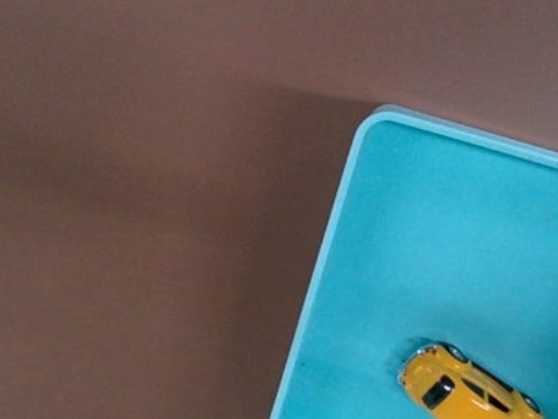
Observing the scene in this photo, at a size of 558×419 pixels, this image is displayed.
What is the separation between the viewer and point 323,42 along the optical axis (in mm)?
339

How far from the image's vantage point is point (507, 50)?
1.070 feet

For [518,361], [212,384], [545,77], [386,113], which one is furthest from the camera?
[212,384]

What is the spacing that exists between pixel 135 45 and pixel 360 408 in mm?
301

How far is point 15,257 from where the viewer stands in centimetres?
41.6

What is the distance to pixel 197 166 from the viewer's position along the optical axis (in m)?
0.374

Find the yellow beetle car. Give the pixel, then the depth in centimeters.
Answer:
(470,399), 36.5 centimeters

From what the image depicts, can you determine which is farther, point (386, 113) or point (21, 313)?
point (21, 313)

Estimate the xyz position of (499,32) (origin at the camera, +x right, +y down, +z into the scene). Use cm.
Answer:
(12.7, -10.2, 32.4)

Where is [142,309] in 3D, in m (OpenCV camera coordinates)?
(-0.101, 0.074, 0.415)

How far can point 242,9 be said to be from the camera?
0.340 m

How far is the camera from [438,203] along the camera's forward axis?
0.361 metres

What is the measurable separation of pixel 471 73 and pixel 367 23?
2.69 inches

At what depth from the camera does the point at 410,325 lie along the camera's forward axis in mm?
391

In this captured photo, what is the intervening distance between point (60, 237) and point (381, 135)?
23.7 cm

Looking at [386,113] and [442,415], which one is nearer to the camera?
[386,113]

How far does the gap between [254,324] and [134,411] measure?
133mm

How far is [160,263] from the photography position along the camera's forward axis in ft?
1.316
